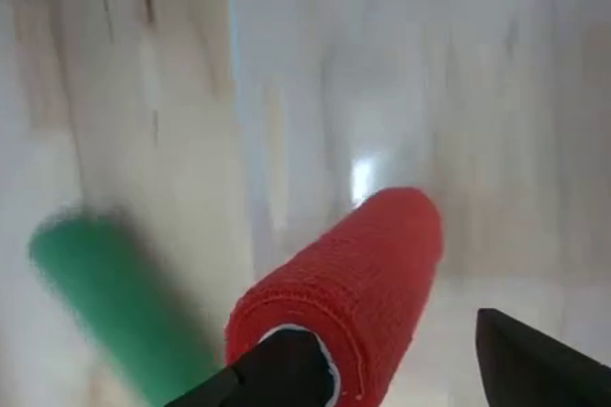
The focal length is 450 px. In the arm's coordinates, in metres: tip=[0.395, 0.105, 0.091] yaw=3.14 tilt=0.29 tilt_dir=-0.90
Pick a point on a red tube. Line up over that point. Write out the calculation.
Red tube: pixel (344, 305)
Spot straight below the gripper: (406, 329)
Offset right in the image ≈ -0.012 m
Offset up in the image ≈ 0.009 m
Image right, in the arm's axes = (cos(yaw), sin(yaw)) = (cos(3.14), sin(3.14)) = (-1.000, 0.002)
Image up, in the arm's axes = (-sin(yaw), cos(yaw)) = (-0.002, -1.000)
Move = offset right × image right + offset up × image up = -0.012 × (-1.000, 0.002) + 0.009 × (-0.002, -1.000) = (0.012, -0.009) m
Target = tip + move = (0.395, 0.105) + (0.012, -0.009) = (0.407, 0.096) m
Length of the move = √(0.012² + (-0.009)²) = 0.015 m
Lined up before moving (within 0.02 m)? 0.015 < 0.02, so yes
